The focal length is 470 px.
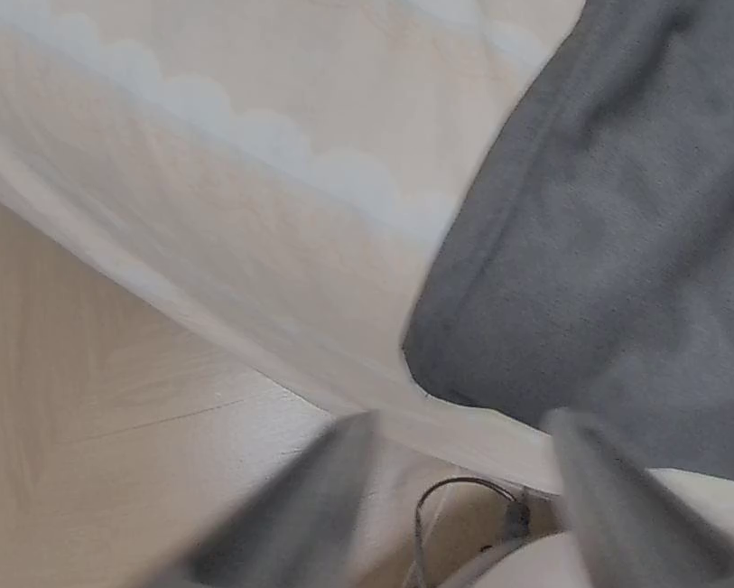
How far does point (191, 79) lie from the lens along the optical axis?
13.3 centimetres

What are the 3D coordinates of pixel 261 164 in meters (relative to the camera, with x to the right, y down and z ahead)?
(-0.031, -0.036, 0.132)

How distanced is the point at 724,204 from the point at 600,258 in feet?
0.171

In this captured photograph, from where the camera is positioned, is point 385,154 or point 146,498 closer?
point 385,154

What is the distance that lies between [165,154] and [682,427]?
7.04 inches

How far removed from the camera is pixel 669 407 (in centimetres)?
12.4

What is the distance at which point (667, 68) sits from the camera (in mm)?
136

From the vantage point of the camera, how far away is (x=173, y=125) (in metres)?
0.133

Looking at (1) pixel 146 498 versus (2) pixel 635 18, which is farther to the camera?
(1) pixel 146 498

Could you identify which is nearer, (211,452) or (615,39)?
(615,39)

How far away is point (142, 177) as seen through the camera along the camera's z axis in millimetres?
141

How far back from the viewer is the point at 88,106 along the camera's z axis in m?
0.135

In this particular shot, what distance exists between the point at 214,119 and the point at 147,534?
512 millimetres

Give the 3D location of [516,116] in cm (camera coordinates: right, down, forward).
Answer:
(4.6, -5.5, 13.4)

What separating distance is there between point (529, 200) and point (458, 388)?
0.059 meters

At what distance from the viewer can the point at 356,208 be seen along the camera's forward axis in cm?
13.1

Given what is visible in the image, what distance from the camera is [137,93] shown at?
133 mm

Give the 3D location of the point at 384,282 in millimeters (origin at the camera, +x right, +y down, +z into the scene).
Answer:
(5, -3, 134)

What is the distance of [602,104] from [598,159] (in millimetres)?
21

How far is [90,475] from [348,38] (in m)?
0.546

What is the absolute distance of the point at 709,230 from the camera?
123 mm
